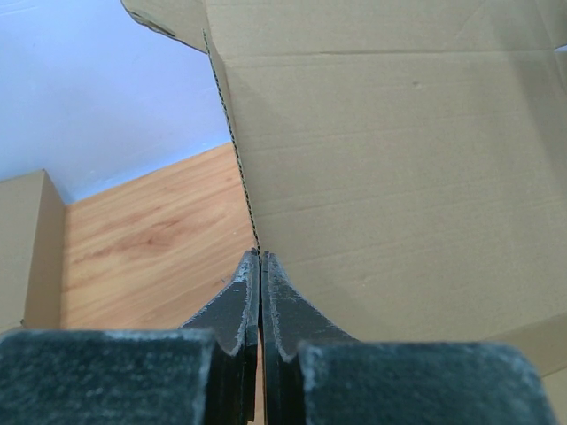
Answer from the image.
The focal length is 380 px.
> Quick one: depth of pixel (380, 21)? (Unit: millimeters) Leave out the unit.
245
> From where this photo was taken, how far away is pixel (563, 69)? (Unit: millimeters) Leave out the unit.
280
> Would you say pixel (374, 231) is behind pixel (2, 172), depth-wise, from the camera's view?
nope
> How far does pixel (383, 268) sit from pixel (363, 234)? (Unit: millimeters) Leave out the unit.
22
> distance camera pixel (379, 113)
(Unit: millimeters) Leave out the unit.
232
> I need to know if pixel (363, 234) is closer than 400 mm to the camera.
yep
